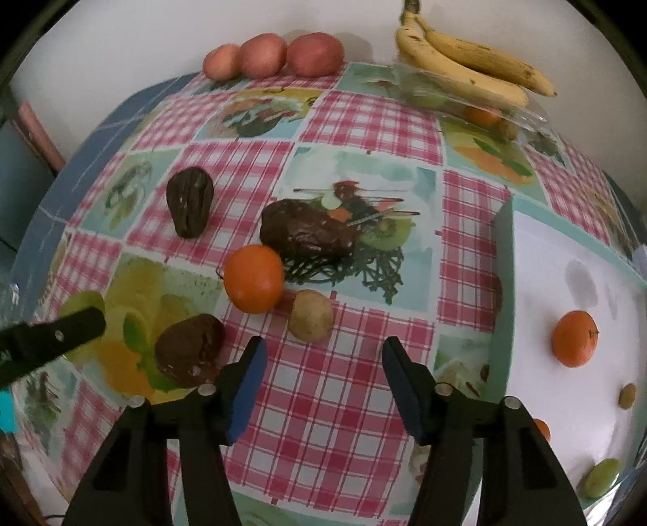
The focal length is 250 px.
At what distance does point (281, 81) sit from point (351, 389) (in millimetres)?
351

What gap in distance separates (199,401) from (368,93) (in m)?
0.313

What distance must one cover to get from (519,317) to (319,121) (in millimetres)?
226

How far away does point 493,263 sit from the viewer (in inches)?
5.54

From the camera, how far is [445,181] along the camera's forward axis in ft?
0.537

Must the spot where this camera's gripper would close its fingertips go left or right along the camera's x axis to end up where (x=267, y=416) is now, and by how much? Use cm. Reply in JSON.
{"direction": "left", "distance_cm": 3.1}

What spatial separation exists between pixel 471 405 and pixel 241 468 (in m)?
0.120

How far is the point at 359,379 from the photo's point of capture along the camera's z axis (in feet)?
0.398

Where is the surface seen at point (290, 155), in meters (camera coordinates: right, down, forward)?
(-0.026, -0.099, 0.182)

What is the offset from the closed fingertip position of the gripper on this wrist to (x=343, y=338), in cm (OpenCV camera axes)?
(1.0, -0.4, 0.1)

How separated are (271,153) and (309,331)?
151mm

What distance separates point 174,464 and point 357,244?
184mm

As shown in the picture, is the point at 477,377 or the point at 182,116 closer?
the point at 477,377

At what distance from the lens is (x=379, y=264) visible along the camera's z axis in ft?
0.476

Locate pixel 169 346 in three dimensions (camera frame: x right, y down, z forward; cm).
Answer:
(-7.8, 3.5, 10.6)

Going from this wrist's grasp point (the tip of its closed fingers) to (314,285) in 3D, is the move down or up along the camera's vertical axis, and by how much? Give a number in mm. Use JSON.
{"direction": "up", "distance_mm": 32}

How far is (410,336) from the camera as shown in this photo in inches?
5.04

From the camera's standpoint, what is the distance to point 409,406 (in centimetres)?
7.6

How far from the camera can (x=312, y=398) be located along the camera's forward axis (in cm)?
11.9

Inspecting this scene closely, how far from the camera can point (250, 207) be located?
16.6cm

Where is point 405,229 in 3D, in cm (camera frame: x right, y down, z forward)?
(5.4, -3.2, 15.3)

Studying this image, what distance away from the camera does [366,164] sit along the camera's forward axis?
173mm

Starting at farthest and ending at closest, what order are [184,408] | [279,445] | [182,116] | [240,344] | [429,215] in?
[182,116], [429,215], [240,344], [279,445], [184,408]

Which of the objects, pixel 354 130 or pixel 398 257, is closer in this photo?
pixel 398 257

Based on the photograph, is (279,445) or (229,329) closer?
(279,445)

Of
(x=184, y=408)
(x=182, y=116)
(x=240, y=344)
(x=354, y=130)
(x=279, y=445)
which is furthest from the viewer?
(x=182, y=116)

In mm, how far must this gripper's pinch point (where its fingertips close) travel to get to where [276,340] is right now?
26
